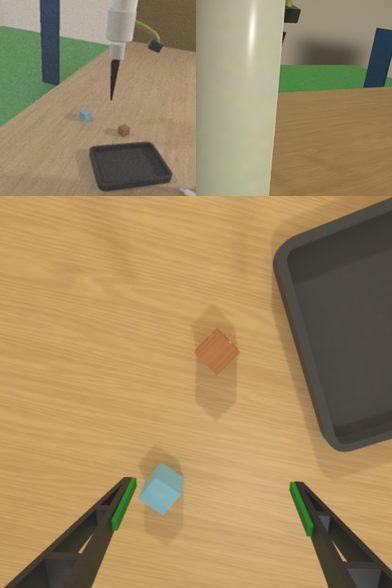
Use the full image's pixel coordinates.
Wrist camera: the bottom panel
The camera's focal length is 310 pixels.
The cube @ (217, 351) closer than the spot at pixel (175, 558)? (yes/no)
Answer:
yes
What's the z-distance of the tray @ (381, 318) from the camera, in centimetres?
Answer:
The tray @ (381, 318) sits about 25.2 cm away.
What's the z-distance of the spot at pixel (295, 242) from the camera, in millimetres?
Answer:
About 227 mm.
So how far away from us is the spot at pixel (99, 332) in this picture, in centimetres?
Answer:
I'd say 27.4 cm.
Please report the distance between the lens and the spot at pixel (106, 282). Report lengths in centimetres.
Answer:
26.2 cm, roughly.
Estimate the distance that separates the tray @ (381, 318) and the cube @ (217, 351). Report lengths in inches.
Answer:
That's roughly 5.6 in.
